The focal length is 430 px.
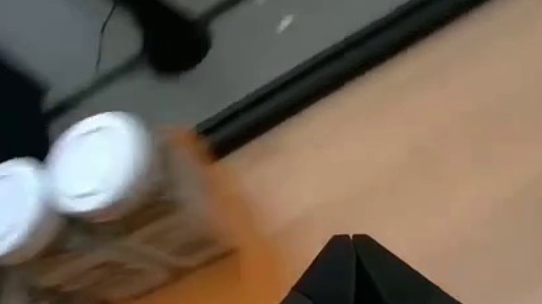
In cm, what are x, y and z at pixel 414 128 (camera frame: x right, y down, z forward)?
(8.7, -1.4, 25.4)

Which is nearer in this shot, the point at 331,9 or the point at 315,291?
the point at 315,291

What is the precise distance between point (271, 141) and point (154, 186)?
11.8 centimetres

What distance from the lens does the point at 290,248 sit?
24.6 cm

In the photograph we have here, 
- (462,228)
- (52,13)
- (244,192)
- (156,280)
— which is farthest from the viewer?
(52,13)

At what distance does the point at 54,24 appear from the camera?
1911mm

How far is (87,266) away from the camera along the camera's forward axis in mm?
207

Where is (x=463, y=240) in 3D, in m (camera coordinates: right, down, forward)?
(0.102, 0.047, 0.216)

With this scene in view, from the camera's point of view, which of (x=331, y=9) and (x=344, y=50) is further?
(x=331, y=9)

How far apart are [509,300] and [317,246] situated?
0.339 feet

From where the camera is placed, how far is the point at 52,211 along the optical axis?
0.573ft

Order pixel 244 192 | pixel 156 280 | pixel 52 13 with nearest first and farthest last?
pixel 156 280 < pixel 244 192 < pixel 52 13

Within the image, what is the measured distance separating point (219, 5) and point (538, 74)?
1505mm

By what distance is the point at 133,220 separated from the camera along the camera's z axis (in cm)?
18.5

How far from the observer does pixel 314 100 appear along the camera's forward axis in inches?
11.15

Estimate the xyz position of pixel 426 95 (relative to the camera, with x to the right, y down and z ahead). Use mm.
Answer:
(96, -35, 261)

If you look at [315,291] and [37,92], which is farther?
[37,92]

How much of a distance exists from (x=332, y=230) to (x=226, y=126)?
0.10 meters

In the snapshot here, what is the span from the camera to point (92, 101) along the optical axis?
162.5 cm

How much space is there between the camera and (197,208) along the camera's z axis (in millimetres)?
195

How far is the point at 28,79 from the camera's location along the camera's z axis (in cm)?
165.9

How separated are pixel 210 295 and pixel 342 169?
108mm

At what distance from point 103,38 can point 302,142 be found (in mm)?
1688
